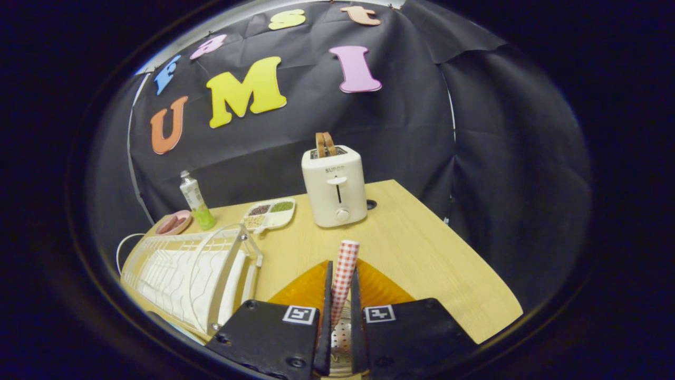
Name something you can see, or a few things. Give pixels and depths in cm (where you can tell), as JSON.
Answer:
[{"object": "cream two-slot toaster", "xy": [334, 186], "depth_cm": 31.4}, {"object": "small pink bowl", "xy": [174, 223]}, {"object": "pale wooden table", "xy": [422, 253], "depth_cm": 25.5}, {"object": "white wire dish rack", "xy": [190, 268]}, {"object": "spoon", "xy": [344, 274], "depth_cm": 10.7}]

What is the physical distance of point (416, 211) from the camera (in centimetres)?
38.7

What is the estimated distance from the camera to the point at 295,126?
55.4cm

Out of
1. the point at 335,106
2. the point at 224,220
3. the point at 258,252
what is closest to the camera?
the point at 258,252

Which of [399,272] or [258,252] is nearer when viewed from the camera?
[399,272]

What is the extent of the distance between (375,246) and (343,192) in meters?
0.131

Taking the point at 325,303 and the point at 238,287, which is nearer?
the point at 325,303

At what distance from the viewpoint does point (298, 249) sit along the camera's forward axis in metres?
0.316

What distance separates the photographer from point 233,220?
450 millimetres

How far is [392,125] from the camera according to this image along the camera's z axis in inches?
22.94

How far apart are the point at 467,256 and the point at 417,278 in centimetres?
10.7

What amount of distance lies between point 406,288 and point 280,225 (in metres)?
0.313

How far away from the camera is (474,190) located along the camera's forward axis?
0.547 meters

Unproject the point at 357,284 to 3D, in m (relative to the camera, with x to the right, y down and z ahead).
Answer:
(0.010, 0.069, 0.098)

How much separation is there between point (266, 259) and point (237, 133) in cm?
55.1

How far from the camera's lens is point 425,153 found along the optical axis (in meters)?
0.632

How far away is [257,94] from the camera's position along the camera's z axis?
48.0 cm

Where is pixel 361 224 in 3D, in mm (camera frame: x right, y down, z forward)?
(43, 75, 371)
